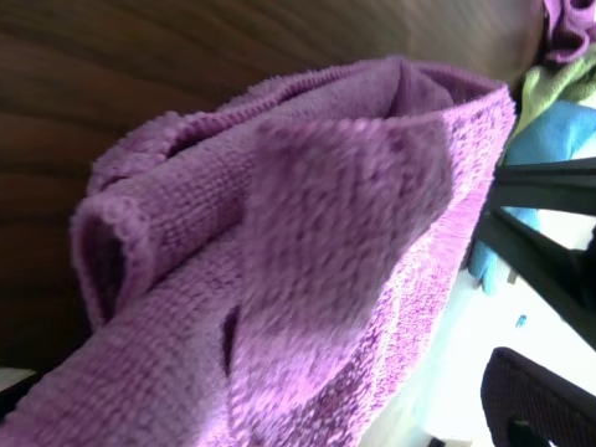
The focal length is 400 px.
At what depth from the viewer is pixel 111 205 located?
0.06 metres

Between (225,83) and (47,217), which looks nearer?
(47,217)

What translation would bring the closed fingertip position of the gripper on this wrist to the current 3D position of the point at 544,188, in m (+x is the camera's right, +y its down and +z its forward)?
(0.084, -0.046, 0.039)

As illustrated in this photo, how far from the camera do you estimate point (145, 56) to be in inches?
3.30

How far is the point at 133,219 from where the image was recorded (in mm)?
62

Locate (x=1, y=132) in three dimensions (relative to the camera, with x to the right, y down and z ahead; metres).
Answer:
(-0.050, -0.015, 0.067)

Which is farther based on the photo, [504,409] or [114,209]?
[504,409]

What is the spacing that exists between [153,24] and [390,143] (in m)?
0.06

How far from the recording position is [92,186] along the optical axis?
0.08 m

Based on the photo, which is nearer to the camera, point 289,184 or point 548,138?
point 289,184

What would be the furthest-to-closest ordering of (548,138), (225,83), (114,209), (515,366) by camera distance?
(548,138) → (225,83) → (515,366) → (114,209)

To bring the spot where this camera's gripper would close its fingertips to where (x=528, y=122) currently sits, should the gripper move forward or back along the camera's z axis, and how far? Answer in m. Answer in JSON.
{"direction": "forward", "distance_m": 0.302}

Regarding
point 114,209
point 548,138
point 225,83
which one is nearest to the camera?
point 114,209

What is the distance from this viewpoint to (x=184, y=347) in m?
0.06

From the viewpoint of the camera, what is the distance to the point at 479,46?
26.9 centimetres

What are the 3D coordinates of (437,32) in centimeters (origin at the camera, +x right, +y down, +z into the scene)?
(7.1, -9.7, 20.5)

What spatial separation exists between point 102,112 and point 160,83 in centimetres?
1.5

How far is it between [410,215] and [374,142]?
1.6cm

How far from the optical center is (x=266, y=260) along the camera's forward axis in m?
0.07

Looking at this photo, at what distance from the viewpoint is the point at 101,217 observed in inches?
2.42

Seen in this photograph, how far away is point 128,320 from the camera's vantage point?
62mm

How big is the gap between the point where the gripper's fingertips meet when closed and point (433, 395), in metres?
0.51

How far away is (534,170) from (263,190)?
115 mm

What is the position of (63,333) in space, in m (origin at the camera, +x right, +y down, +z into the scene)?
(-0.051, 0.024, 0.086)

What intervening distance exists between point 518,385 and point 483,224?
0.274 feet

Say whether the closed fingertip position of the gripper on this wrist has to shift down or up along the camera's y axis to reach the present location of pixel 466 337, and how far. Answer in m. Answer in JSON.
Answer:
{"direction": "down", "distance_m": 0.135}

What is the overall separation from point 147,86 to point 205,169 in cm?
3.0
